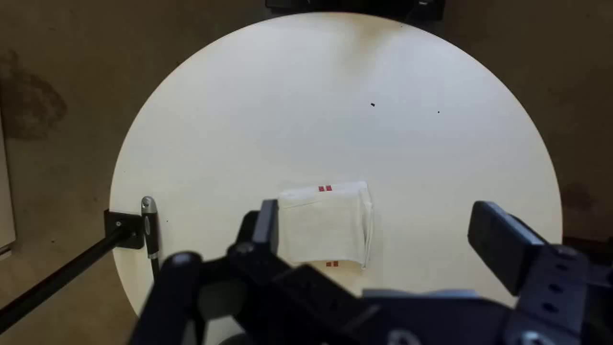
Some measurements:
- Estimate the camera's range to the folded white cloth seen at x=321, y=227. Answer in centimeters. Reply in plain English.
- From the viewpoint of this photo, the folded white cloth seen at x=321, y=227 is 69.5cm away.
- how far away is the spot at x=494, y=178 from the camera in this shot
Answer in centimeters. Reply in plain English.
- In camera coordinates, the spot at x=494, y=178 has a depth of 65.7cm.
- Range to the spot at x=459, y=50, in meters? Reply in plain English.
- Looking through the camera, the spot at x=459, y=50 is about 0.608m away.
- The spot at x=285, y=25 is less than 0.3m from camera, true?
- No.
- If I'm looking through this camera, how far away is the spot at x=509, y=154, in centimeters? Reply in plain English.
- In camera coordinates, the spot at x=509, y=154 has a depth of 64.4cm.
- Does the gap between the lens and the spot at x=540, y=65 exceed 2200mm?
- No.
